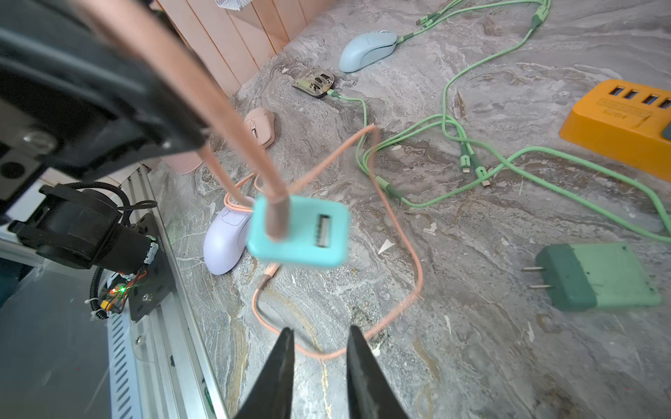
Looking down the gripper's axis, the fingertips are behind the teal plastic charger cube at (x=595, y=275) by 62 mm.
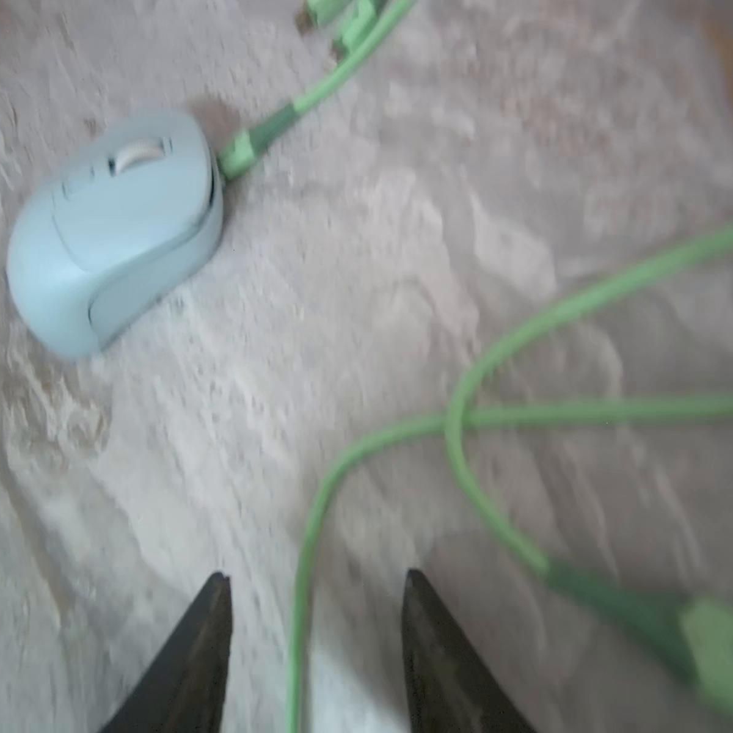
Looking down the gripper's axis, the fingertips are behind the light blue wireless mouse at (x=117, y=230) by 72 mm.
